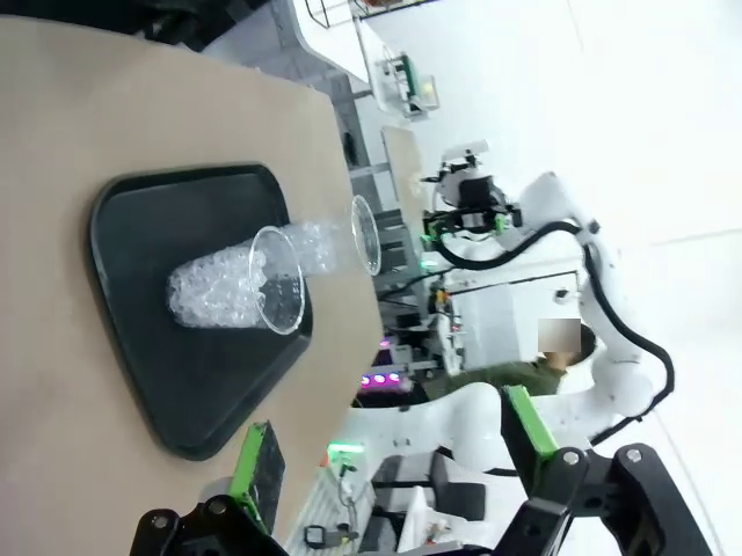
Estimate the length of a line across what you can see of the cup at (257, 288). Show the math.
Physical size ≈ 12.1 cm
Opposite edges: (182, 324), (300, 269)
Size in the image = √((300 - 182)² + (324 - 269)²) = 130 px
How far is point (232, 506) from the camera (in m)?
0.092
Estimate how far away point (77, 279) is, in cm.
26.0
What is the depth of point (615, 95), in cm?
281.8
